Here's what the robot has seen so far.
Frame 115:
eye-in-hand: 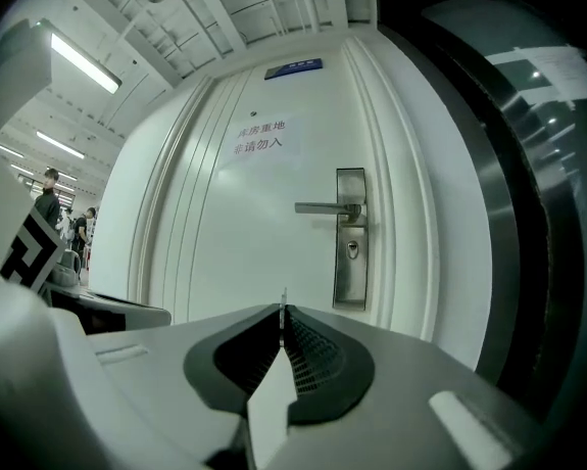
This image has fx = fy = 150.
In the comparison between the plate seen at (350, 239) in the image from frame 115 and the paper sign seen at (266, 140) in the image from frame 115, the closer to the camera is the plate.
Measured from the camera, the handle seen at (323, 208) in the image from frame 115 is 30.3 cm away.
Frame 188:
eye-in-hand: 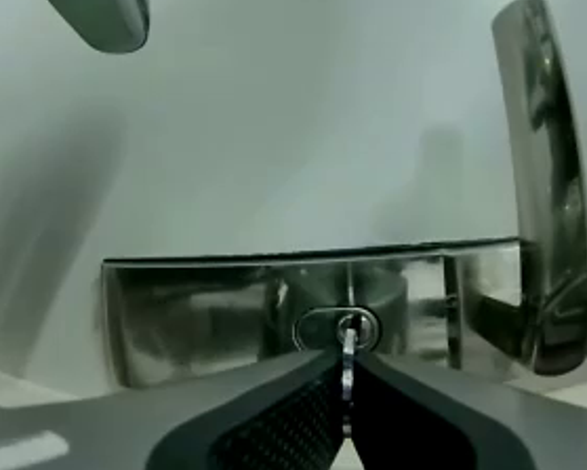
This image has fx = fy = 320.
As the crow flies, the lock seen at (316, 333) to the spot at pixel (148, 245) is 9.8 cm.
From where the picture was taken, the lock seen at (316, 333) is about 13.9 cm away.
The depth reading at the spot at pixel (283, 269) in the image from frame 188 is 14.4 cm.
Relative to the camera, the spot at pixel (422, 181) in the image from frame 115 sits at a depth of 26.4 cm.
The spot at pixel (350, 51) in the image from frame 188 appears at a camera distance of 15.3 cm.
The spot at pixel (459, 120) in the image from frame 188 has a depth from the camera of 14.1 cm.
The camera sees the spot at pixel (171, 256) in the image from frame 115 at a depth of 48.0 cm.
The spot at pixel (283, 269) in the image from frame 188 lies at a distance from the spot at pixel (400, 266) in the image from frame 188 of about 5.2 cm.
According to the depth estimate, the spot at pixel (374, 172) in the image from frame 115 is 32.7 cm from the camera.
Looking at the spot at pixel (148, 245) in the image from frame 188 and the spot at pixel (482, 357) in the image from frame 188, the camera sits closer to the spot at pixel (482, 357) in the image from frame 188.
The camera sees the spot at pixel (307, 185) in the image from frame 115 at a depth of 39.3 cm.
